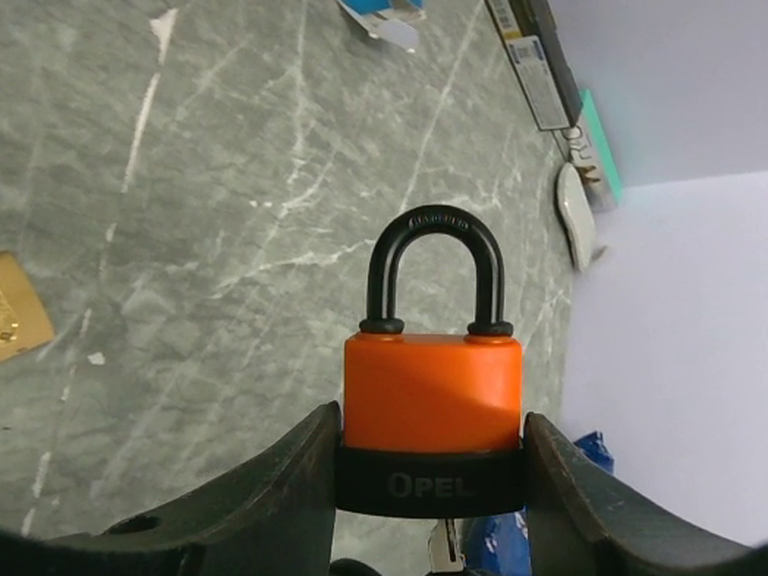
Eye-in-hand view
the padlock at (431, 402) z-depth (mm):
128
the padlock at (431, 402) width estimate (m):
0.04
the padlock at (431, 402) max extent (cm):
7
